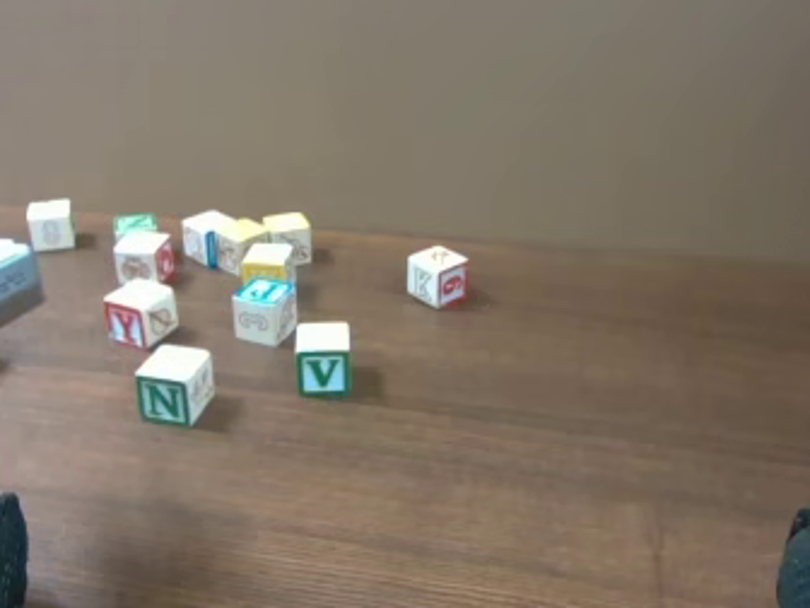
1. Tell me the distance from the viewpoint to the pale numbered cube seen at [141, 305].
47.5 centimetres
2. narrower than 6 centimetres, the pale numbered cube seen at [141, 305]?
Yes
